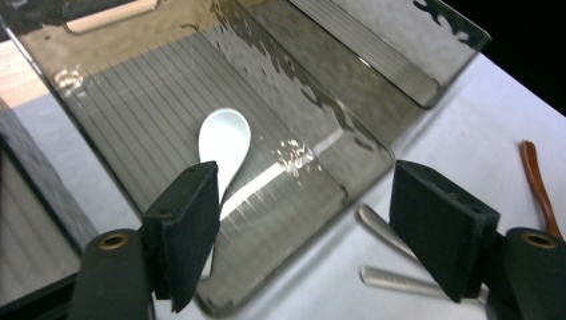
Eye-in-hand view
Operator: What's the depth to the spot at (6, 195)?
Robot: Around 20.8 centimetres.
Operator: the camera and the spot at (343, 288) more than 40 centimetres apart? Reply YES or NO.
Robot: NO.
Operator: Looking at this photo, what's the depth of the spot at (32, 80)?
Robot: Around 25.4 centimetres.
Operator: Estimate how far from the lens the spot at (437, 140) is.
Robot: Around 32.2 centimetres.
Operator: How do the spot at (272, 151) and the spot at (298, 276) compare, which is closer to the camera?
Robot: The spot at (298, 276).
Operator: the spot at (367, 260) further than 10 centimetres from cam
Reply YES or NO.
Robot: YES.
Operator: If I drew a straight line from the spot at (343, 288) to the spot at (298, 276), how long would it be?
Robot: Around 3.8 centimetres.
